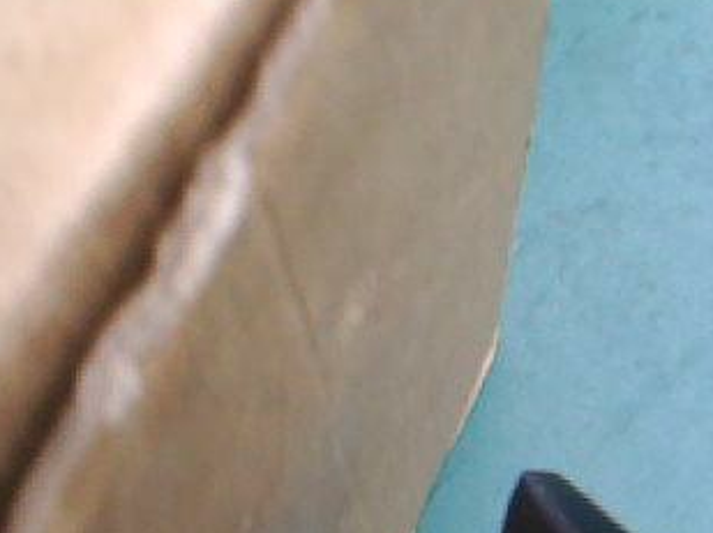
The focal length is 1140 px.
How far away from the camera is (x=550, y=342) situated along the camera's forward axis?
0.831ft

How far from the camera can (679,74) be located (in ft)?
0.893

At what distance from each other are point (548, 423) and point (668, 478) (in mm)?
25

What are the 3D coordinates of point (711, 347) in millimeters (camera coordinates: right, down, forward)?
(74, 17, 251)

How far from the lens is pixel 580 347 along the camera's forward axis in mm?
253

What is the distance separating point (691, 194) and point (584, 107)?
0.101 feet

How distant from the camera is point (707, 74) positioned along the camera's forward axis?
272mm

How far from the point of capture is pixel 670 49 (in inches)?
10.80

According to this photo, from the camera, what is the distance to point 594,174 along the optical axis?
266 millimetres

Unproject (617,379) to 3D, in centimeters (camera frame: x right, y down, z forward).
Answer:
(5.5, 2.4, 25.0)

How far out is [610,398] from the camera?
0.249 metres

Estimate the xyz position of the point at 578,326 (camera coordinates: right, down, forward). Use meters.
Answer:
(0.047, 0.013, 0.254)

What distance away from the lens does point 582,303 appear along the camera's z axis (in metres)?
0.256

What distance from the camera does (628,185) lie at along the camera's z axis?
0.264m

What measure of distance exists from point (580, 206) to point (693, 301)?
3.1 centimetres
